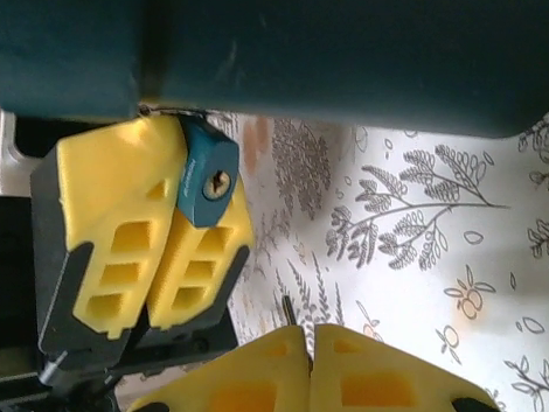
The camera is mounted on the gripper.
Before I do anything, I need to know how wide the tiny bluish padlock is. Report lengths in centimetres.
roughly 1.4 cm

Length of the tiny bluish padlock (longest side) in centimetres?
roughly 2.8 cm

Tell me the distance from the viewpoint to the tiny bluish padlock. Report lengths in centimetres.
roughly 12.0 cm

